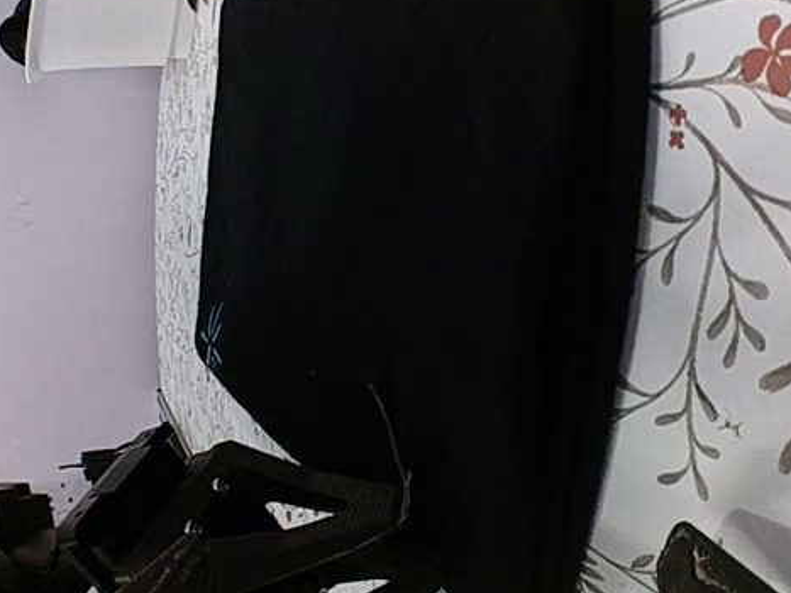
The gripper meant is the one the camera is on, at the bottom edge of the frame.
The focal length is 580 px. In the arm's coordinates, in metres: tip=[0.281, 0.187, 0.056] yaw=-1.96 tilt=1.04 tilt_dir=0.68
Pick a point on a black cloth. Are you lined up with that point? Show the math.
Black cloth: at (432, 87)
Going straight down, the gripper lands at: (621, 490)
Error right in the image ≈ -0.048 m
Error up in the image ≈ 0.100 m
Image right, in the arm's axes = (cos(yaw), sin(yaw)) = (cos(-1.96), sin(-1.96)) = (-0.379, -0.925)
Image up, in the arm's axes = (-sin(yaw), cos(yaw)) = (0.925, -0.379)
Move = error right × image right + error up × image up = -0.048 × (-0.379, -0.925) + 0.100 × (0.925, -0.379) = (0.111, 0.006) m
Goal = tip + move = (0.281, 0.187) + (0.111, 0.006) = (0.392, 0.193) m
Distance to move = √(0.111² + 0.006²) = 0.111 m
Lined up (within 0.02 m)? 0.111 ≥ 0.02, so no
